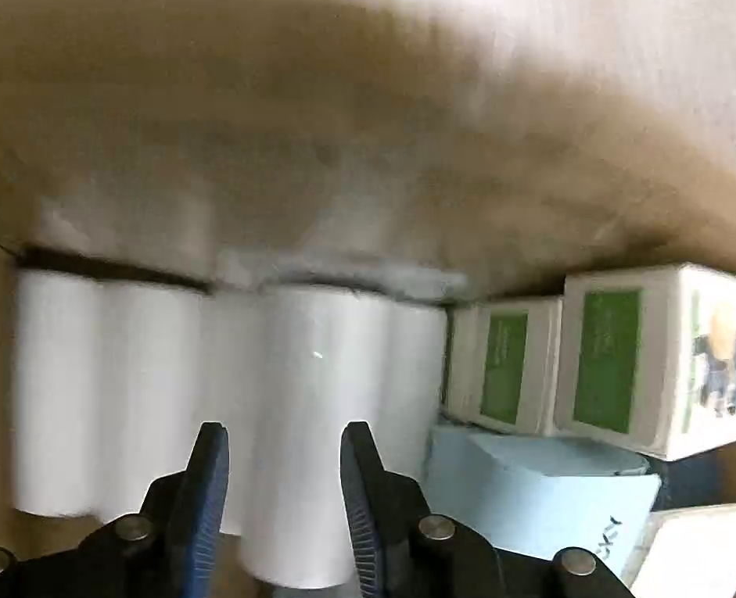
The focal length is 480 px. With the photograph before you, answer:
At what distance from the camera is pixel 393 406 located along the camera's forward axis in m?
0.181

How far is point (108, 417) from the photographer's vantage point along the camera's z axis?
165 millimetres

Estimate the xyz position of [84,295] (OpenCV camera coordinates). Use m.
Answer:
(-0.105, -0.002, 0.158)

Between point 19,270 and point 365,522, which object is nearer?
point 365,522

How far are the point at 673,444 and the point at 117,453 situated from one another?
7.47 inches

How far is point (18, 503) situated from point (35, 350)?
6.9 centimetres

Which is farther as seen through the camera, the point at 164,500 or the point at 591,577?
the point at 164,500

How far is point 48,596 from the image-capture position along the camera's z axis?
0.184ft

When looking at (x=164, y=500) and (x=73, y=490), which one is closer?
(x=164, y=500)

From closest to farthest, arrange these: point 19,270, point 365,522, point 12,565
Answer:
point 12,565 → point 365,522 → point 19,270

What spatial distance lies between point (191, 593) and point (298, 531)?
0.099 meters

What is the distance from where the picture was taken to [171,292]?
0.169 meters

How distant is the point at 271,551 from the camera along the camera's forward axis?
0.161 meters

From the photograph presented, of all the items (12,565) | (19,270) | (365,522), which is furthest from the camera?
(19,270)

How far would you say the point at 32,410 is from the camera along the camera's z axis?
0.148m

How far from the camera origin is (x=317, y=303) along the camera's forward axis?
0.533 feet

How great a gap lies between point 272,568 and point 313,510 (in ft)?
0.098

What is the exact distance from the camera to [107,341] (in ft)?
0.541

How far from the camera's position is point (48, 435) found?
0.151 meters

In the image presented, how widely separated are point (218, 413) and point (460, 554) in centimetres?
13.1

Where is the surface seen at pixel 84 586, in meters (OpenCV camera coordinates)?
(-0.041, 0.045, 0.055)

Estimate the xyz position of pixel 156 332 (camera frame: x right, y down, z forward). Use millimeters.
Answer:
(-79, 12, 168)

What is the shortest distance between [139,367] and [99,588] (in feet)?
0.397
